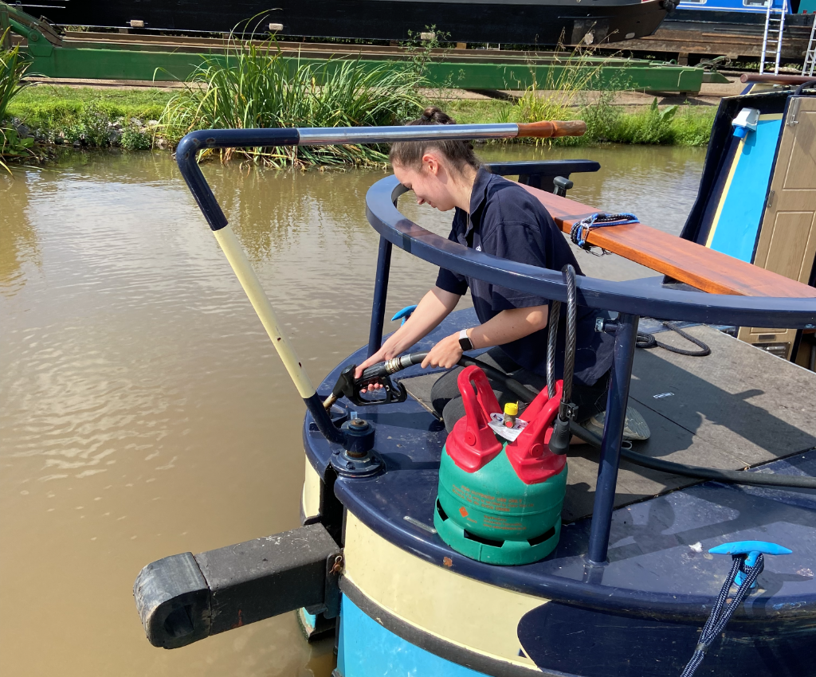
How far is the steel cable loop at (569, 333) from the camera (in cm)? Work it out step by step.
Edges: (570, 265), (566, 420)
True size ≈ 32.5 cm
Apparent size = √((570 - 566)² + (420 - 265)²) = 155 px
Focal length ≈ 730 px
Distance from the camera = focal length · true size / apparent size = 730 · 32.5 / 155 = 153.1 cm
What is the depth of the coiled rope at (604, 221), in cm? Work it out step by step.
Edges: (577, 245), (631, 213)
True size ≈ 22.5 cm
Apparent size = √((631 - 577)² + (245 - 213)²) = 63 px
Distance from the camera = focal length · true size / apparent size = 730 · 22.5 / 63 = 260.7 cm
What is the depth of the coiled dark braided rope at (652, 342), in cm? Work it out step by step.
Edges: (636, 338), (711, 350)
True size ≈ 31.3 cm
Apparent size = √((711 - 636)² + (350 - 338)²) = 76 px
Distance from the camera = focal length · true size / apparent size = 730 · 31.3 / 76 = 300.6 cm
